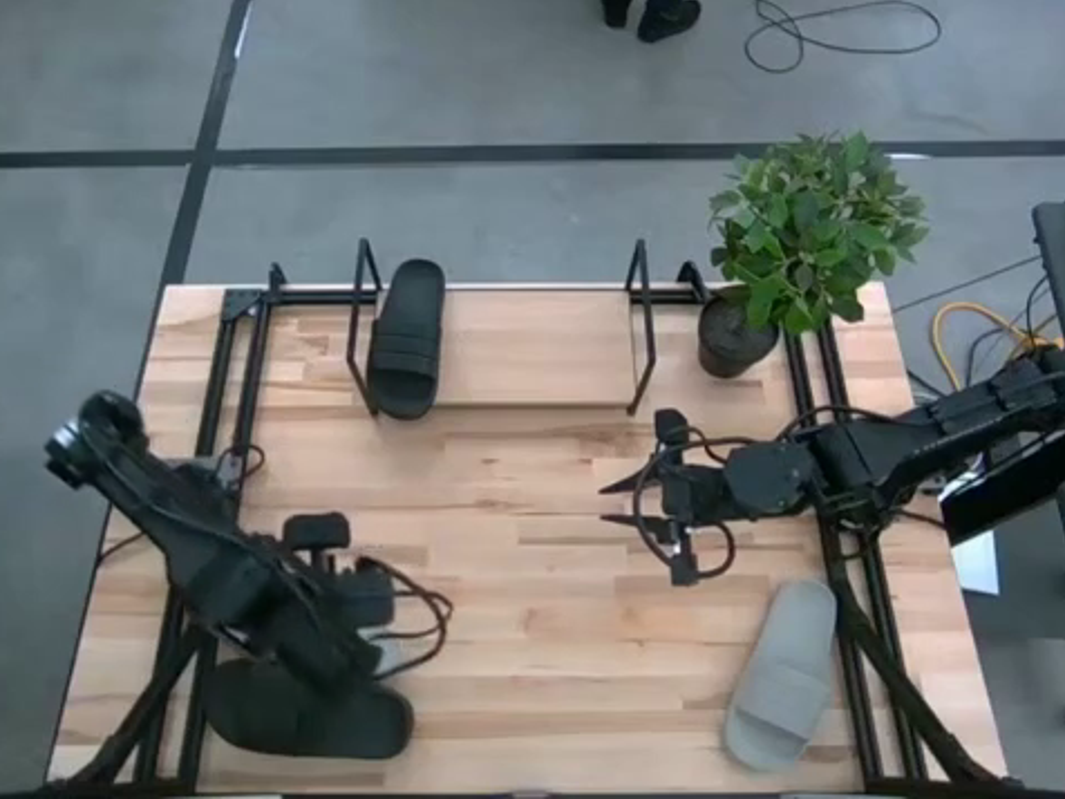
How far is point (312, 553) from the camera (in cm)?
70.3
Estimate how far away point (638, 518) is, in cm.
75.9
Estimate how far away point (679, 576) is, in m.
0.713
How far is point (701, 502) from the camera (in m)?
0.690
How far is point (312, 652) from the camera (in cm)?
54.3
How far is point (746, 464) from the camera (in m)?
0.644
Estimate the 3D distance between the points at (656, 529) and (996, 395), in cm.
34.4
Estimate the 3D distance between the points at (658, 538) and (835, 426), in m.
0.208
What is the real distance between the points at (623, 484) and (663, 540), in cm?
7.4
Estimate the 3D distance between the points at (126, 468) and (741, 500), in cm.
56.1
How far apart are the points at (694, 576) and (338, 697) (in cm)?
36.0
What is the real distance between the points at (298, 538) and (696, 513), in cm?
39.1
